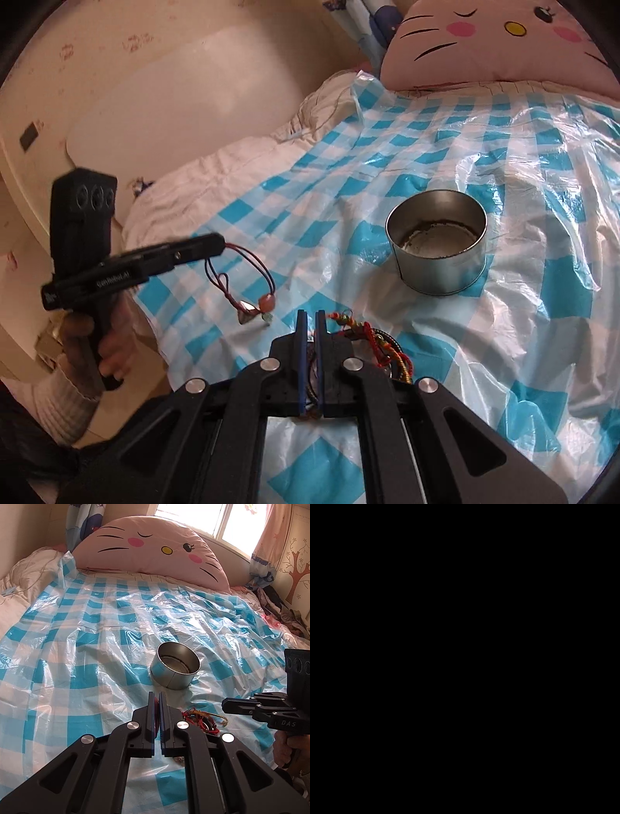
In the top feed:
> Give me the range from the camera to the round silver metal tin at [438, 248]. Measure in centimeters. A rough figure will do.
Maybe 22 centimeters.
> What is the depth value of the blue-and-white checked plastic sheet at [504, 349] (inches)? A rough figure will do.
Maybe 5 inches.
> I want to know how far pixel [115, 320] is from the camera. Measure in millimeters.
160 millimeters from the camera.
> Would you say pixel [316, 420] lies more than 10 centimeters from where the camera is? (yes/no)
yes
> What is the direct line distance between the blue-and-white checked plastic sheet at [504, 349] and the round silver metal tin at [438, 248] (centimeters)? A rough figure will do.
Straight line: 13 centimeters.
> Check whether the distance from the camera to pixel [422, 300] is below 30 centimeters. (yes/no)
yes
